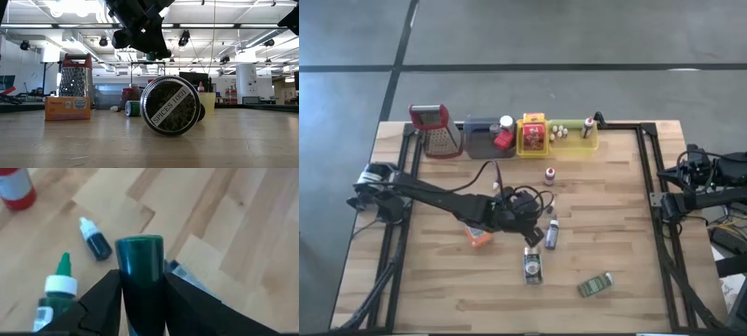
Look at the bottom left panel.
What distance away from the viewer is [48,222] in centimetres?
24.9

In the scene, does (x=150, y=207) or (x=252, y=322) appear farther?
(x=150, y=207)

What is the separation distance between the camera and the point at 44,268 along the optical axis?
0.755ft

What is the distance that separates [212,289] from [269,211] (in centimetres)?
12.9

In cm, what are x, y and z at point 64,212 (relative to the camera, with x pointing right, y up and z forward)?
(-9.2, 4.2, 25.7)

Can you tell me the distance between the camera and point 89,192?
0.273 m

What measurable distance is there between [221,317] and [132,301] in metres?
0.037

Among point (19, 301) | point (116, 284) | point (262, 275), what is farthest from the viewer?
point (262, 275)

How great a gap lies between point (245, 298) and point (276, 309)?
0.032 metres

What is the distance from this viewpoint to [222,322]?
0.219 feet

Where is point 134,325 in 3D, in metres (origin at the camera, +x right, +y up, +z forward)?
(-0.006, -0.029, 0.098)

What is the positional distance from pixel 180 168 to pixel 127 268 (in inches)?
9.77

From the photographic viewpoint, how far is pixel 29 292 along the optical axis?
219 millimetres

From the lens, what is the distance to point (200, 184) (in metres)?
0.309

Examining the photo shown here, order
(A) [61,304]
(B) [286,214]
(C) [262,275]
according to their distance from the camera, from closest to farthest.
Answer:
(A) [61,304], (C) [262,275], (B) [286,214]

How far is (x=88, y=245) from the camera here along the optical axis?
0.782 ft

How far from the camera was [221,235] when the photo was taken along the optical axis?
28.6 centimetres

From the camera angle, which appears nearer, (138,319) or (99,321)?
(99,321)

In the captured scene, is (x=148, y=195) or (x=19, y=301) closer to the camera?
(x=19, y=301)

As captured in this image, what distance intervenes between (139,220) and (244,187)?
0.477 ft

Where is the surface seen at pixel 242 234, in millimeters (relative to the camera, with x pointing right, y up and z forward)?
(104, 21, 293)

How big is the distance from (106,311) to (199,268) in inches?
8.11

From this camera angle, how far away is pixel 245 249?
11.25 inches
